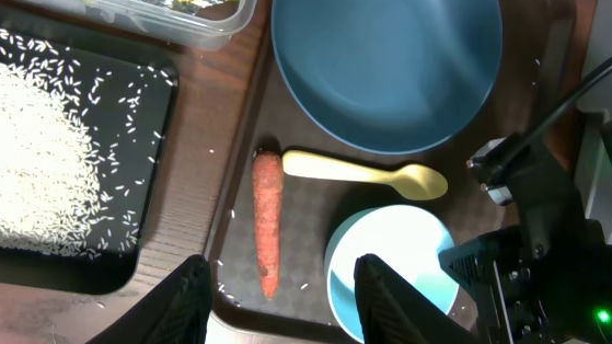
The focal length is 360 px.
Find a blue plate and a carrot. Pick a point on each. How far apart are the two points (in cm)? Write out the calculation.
Blue plate: pixel (388, 33), depth: about 33.4 cm
Carrot: pixel (268, 174), depth: about 29.0 cm
Offset across the image: about 17.0 cm
Depth offset = 33.4 - 29.0 = 4.4 cm
Total distance = sqrt(offset across the image^2 + depth offset^2) = sqrt(17.0^2 + 4.4^2) = 17.6 cm
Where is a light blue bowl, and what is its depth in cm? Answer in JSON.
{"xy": [397, 232], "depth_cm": 31.7}
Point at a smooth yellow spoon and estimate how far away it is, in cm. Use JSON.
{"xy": [416, 181], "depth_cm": 33.2}
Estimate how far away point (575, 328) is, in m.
0.194
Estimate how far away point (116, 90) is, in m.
0.290
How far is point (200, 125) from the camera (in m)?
0.307
